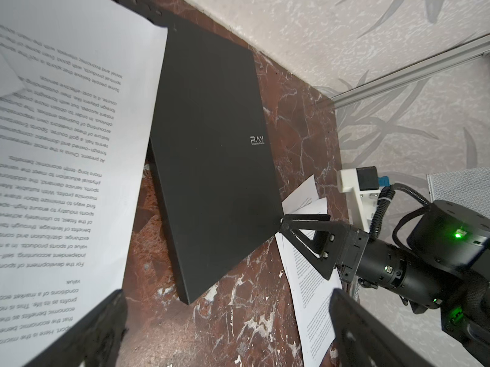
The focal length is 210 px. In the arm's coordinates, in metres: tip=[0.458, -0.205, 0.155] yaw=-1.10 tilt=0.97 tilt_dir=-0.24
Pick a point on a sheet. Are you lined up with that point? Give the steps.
Sheet: at (39, 154)
Going straight down, the gripper lands at: (123, 265)
Gap right in the picture ≈ -0.070 m
Gap up in the picture ≈ 0.085 m
Picture right, in the arm's axes = (cos(yaw), sin(yaw)) = (cos(-1.10), sin(-1.10)) = (0.454, -0.891)
Picture up, in the arm's axes = (-sin(yaw), cos(yaw)) = (0.891, 0.454)
Move = gap right * picture right + gap up * picture up = -0.070 * (0.454, -0.891) + 0.085 * (0.891, 0.454) = (0.044, 0.101) m
Target = tip + move = (0.458, -0.205) + (0.044, 0.101) = (0.502, -0.104) m
Length of the move = sqrt(0.044^2 + 0.101^2) = 0.110 m
Lined up (within 0.02 m)? 0.110 >= 0.02, so no
